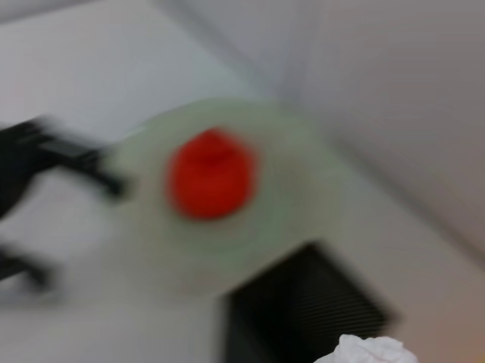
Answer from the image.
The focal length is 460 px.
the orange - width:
8.4 centimeters
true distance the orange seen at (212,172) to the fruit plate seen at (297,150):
10.5 centimeters
